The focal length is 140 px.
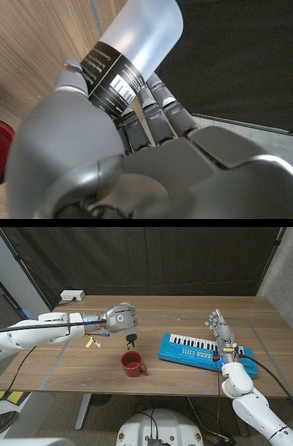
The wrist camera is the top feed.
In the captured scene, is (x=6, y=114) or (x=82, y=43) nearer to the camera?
(x=6, y=114)

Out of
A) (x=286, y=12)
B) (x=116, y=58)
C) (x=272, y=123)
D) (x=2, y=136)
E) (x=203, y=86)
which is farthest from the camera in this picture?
(x=272, y=123)

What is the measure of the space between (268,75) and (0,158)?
35.18 inches

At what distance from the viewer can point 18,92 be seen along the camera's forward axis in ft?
0.67

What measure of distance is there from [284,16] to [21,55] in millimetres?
712

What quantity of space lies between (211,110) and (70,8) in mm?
934

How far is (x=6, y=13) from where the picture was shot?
0.17m

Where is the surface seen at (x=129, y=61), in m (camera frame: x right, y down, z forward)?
(-0.014, -0.033, 0.101)

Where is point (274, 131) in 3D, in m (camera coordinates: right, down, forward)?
(0.778, 0.129, 0.973)

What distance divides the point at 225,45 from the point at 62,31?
59.9 cm

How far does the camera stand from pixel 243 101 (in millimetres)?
834

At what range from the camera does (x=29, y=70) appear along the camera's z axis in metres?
0.21

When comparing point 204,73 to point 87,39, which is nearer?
point 87,39

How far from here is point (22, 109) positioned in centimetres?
21.5

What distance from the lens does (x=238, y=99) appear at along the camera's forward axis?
0.83 m

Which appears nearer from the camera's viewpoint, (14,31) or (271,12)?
(14,31)

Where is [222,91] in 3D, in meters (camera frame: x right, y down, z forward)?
(0.399, -0.088, 0.810)

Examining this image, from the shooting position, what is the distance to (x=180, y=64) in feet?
2.40

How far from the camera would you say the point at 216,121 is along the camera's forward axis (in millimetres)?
1055

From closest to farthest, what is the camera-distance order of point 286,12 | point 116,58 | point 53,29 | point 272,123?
point 116,58
point 53,29
point 286,12
point 272,123

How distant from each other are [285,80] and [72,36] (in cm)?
83.2

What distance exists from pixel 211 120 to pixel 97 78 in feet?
3.56

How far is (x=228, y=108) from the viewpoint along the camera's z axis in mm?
904
